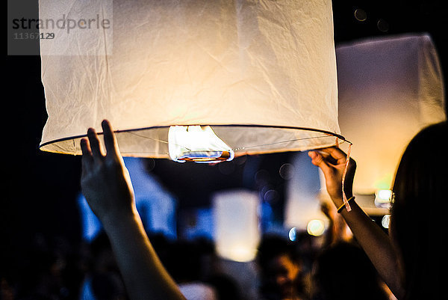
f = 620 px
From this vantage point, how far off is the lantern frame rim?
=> 41.4 inches from the camera.
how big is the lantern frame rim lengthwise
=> 22.4 inches or so.
